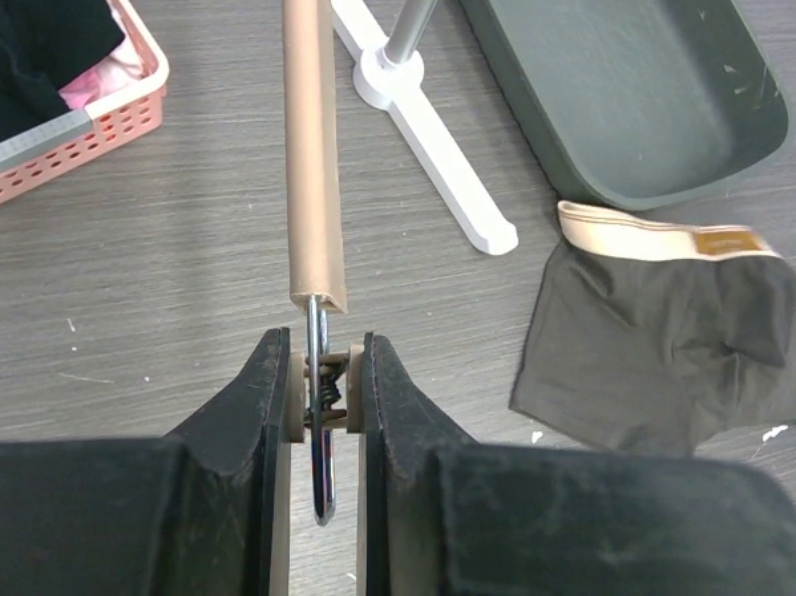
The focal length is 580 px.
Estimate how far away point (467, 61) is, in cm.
54.6
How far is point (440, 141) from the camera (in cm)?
49.5
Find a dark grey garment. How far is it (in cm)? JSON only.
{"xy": [673, 356], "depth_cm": 51.1}
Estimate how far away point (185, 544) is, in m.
0.042
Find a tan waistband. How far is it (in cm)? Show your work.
Location: (610, 234)
Endpoints: (561, 225), (778, 256)
Apparent size = sqrt((778 - 561)**2 + (256 - 225)**2) = 219 px
Actual size ~ 19.6 cm
Distance from the camera = focal length * actual size / apparent size = 580 * 19.6 / 219 = 51.9 cm
